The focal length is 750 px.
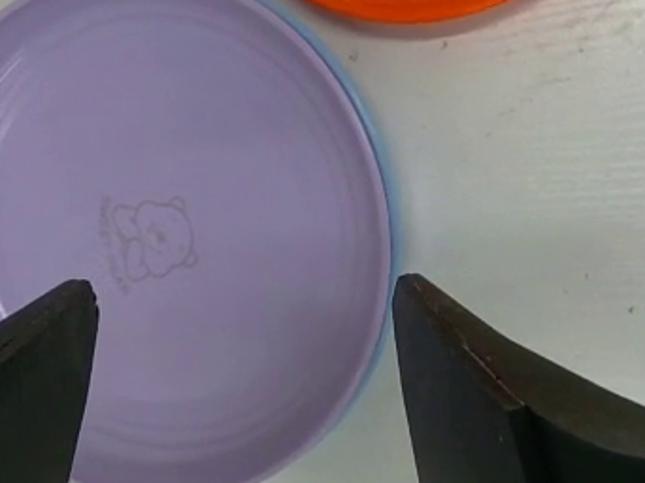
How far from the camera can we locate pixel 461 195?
10.27 inches

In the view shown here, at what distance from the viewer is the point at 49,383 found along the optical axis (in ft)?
0.38

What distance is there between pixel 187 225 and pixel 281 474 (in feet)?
0.35

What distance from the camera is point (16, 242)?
0.31 meters

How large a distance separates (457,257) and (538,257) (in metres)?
0.03

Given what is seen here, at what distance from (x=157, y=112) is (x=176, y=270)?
2.37 inches

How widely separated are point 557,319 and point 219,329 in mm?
120

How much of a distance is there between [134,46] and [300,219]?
0.09m

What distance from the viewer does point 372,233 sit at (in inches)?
9.68

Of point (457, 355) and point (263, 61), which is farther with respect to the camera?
point (263, 61)

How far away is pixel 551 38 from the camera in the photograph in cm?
24.3

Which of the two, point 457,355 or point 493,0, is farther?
point 493,0

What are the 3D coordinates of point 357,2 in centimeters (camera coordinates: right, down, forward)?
(1.2, -7.9, 24.5)

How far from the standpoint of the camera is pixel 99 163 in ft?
0.93

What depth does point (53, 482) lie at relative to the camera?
0.12m

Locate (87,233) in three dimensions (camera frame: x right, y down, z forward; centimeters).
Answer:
(-9.4, -0.3, 29.3)

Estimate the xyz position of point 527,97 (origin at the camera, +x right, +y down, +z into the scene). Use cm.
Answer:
(6.7, -4.8, 24.9)

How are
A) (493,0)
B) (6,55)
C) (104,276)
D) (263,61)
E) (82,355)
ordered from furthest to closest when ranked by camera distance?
1. (104,276)
2. (6,55)
3. (263,61)
4. (493,0)
5. (82,355)

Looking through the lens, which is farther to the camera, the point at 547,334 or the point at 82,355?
the point at 547,334

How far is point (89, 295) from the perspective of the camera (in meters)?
0.14

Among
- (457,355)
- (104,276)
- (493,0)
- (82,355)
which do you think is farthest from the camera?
(104,276)

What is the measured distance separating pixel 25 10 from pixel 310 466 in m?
0.20

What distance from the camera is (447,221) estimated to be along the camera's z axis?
26.4 cm
